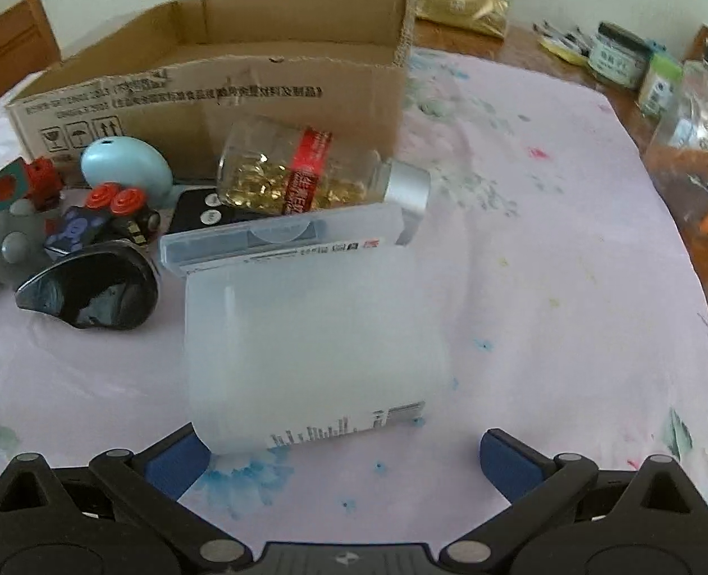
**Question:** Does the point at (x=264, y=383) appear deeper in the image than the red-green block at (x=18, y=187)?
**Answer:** no

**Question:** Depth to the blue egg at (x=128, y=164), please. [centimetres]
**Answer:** 18.8 cm

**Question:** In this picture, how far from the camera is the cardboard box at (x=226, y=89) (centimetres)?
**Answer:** 18.3 cm

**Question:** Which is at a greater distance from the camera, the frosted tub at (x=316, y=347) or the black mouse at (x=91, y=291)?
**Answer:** the black mouse

